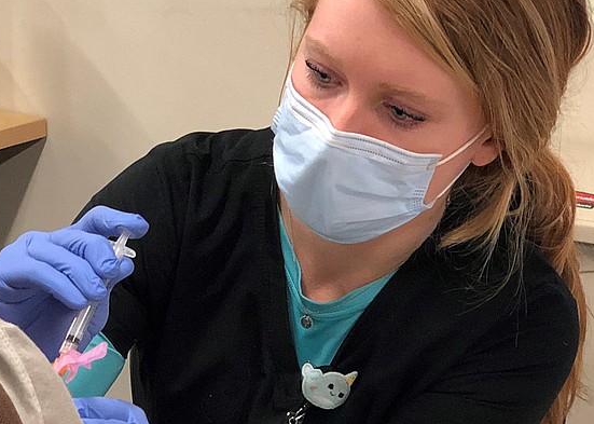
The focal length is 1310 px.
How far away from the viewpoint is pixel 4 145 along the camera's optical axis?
246 cm

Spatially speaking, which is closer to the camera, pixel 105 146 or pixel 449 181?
pixel 449 181

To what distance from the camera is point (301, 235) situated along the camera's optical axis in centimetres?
143

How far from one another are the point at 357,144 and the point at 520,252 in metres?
0.22

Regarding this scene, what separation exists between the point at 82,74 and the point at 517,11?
52.7 inches

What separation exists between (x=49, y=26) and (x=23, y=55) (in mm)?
86

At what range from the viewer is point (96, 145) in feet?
8.15

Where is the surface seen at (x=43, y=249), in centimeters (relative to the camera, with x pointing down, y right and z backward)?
(3, -23, -117)

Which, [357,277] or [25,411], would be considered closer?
[25,411]

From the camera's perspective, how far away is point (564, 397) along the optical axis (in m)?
1.46

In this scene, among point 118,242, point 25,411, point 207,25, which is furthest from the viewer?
point 207,25

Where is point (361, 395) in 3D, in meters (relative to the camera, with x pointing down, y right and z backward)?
(0.19, 0.07, -1.35)

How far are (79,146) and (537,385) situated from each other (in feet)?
4.50

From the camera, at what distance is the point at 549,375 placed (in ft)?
4.43

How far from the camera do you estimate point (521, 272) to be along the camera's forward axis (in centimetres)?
138

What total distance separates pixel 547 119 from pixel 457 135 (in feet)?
0.33

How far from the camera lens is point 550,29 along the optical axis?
132 cm

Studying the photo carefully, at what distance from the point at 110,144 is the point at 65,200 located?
161 mm

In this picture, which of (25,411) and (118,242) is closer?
(25,411)

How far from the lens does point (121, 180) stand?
147 centimetres

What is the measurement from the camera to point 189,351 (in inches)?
56.3

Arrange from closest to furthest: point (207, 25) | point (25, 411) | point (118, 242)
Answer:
point (25, 411)
point (118, 242)
point (207, 25)

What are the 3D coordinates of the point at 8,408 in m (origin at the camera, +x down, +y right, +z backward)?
(0.11, -0.16, -0.69)
